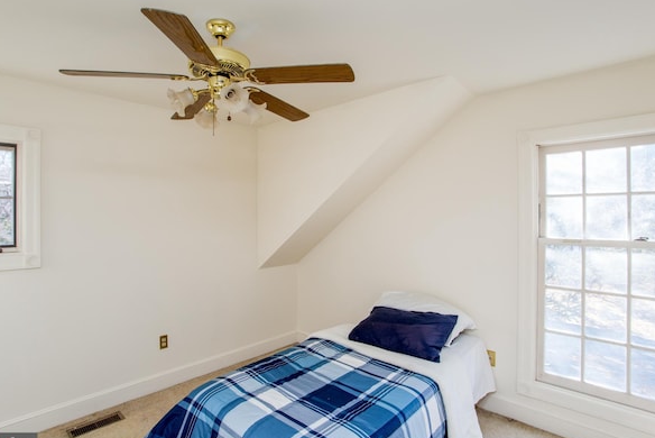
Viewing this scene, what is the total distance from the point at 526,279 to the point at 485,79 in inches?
53.0

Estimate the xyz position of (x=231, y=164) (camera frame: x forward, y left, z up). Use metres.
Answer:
(3.25, 0.91, 0.52)

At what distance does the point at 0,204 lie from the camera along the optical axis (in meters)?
2.10

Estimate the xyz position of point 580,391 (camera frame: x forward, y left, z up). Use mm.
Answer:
(2236, -1601, -1090)

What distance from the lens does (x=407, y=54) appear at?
1928 millimetres

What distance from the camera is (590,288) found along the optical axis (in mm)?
2229

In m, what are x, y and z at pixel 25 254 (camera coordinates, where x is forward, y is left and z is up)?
(2.14, 1.91, -0.22)

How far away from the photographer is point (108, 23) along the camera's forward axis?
156cm

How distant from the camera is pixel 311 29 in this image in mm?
1650

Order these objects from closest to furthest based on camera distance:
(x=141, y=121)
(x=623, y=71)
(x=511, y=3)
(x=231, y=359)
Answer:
(x=511, y=3) < (x=623, y=71) < (x=141, y=121) < (x=231, y=359)

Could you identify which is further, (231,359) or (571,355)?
(231,359)

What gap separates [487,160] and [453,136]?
315 mm

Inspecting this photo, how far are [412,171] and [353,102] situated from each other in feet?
2.40

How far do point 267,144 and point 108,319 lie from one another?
78.6 inches

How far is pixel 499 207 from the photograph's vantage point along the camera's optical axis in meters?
2.47

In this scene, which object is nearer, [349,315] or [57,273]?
[57,273]

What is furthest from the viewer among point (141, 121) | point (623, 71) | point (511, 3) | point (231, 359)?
point (231, 359)

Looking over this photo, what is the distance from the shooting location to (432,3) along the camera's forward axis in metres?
1.47

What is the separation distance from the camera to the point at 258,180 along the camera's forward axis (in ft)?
11.3

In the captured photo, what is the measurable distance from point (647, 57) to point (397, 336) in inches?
84.8

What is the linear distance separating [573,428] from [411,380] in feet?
3.86

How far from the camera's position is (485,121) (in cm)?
252
